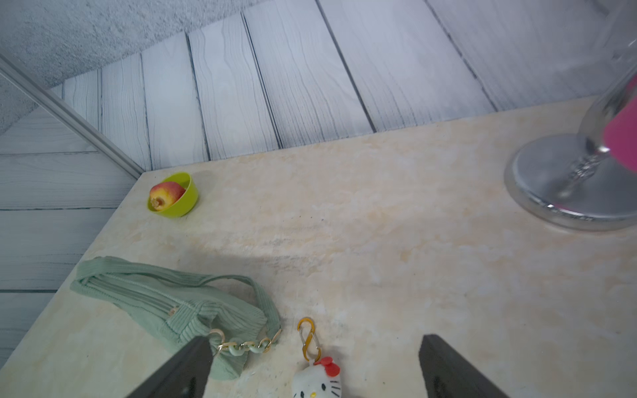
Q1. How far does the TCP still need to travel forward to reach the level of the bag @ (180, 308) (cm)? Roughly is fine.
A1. 10 cm

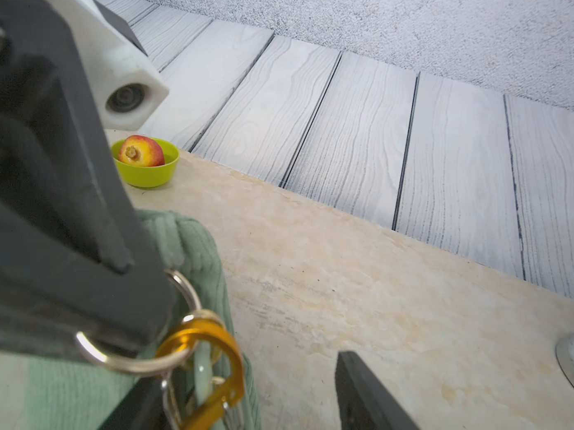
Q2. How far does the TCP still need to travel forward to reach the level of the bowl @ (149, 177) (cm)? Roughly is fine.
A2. 32 cm

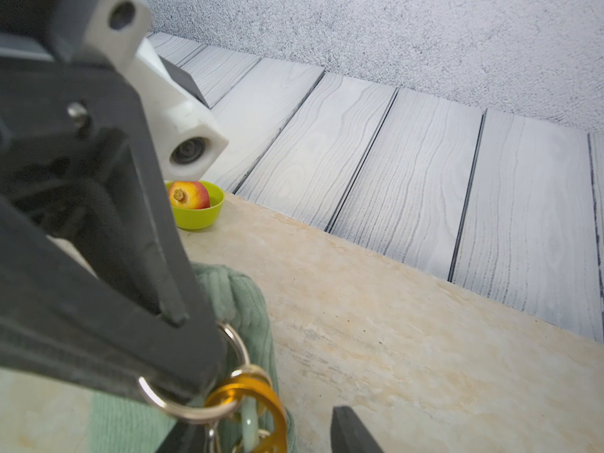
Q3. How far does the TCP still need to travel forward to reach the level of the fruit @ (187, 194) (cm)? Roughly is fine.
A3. 35 cm

